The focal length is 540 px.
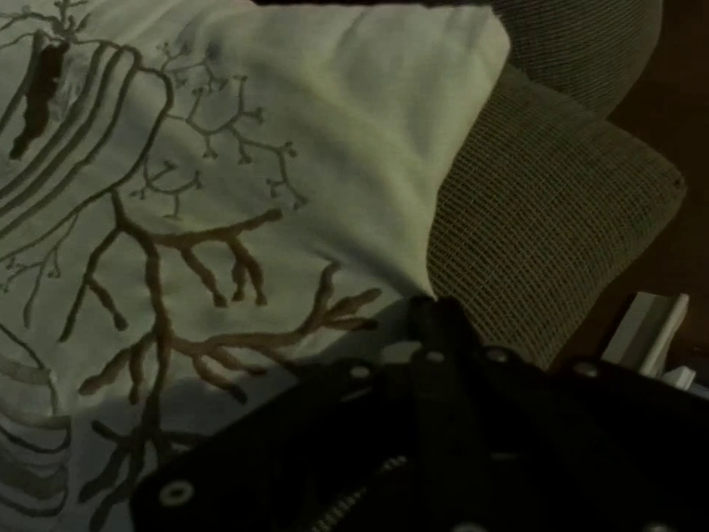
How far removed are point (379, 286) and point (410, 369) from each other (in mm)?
45

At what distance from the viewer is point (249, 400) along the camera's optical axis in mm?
157

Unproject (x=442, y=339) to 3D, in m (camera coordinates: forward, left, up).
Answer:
(0.138, -0.022, -0.019)

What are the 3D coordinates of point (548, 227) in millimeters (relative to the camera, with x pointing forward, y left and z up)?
(401, -142, 28)

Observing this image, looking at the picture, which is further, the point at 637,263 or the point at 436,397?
the point at 637,263

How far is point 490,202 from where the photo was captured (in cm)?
39.3

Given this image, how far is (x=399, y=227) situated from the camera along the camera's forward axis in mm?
168

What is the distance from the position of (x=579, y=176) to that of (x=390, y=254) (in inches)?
11.90

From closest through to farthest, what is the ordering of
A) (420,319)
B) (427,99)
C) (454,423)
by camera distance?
(454,423), (420,319), (427,99)

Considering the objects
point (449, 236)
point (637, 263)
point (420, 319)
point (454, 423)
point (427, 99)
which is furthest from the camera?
point (637, 263)

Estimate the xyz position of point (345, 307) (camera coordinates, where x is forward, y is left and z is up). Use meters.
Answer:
(0.164, 0.003, -0.013)

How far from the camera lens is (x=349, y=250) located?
169mm

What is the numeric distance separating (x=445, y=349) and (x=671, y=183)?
15.68 inches

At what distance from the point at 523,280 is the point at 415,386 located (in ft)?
0.971

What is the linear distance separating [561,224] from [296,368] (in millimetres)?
305

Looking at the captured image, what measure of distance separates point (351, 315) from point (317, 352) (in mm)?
15

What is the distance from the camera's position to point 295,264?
0.558 ft

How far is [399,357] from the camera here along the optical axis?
132mm

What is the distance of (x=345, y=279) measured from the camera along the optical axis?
16.7cm

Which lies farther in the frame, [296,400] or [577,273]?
[577,273]

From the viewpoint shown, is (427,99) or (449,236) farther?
(449,236)

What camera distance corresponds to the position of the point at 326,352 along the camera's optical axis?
0.526 ft

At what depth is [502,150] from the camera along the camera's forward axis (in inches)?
16.04
